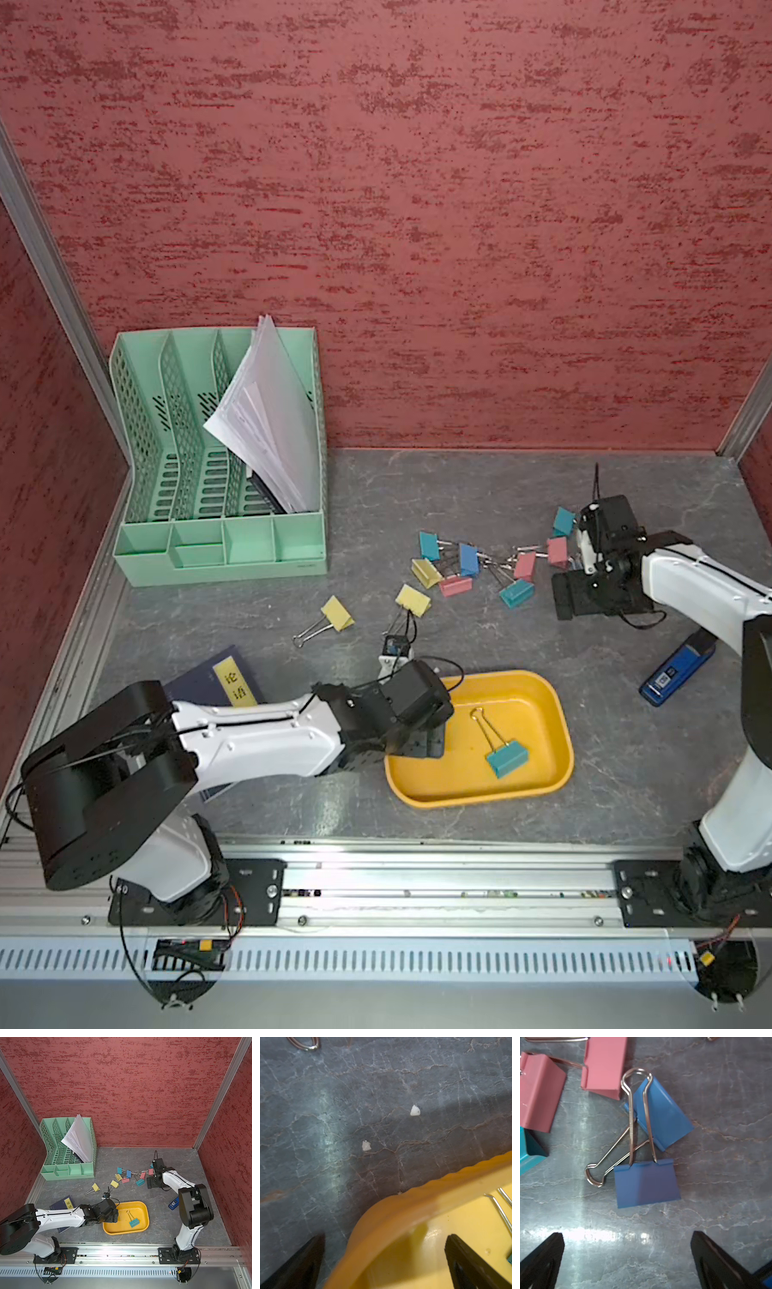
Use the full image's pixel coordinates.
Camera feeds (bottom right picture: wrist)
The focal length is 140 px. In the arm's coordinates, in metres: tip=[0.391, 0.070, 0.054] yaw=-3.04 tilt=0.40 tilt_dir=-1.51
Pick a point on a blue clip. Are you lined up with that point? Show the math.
Blue clip: pixel (647, 1185)
Spot straight below the gripper: (625, 1213)
Gap right in the picture ≈ 0.017 m
Gap up in the picture ≈ 0.031 m
Picture right, in the arm's axes = (cos(yaw), sin(yaw)) = (cos(-3.04), sin(-3.04)) = (-0.995, -0.101)
Picture up, in the arm's axes = (-sin(yaw), cos(yaw)) = (0.101, -0.995)
Move = gap right · picture right + gap up · picture up = 0.017 · (-0.995, -0.101) + 0.031 · (0.101, -0.995) = (-0.014, -0.033) m
New position = tip + move = (0.391, 0.070) + (-0.014, -0.033) = (0.377, 0.037) m
Length of the move = √((-0.014)² + (-0.033)²) = 0.036 m
Lined up (within 0.02 m)? 0.036 ≥ 0.02, so no
